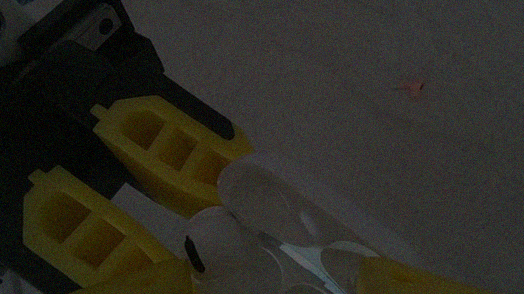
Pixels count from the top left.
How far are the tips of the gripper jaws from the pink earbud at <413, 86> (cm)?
Estimated at 40.3 centimeters.
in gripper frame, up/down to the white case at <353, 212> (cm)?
About 1.5 centimeters up.
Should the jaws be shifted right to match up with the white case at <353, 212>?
yes
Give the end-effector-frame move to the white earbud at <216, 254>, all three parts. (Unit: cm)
I'd say 1.3 centimeters to the left, 0.5 centimeters up and 0.2 centimeters forward.
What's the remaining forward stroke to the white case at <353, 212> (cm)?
I'd say 0.6 centimeters.
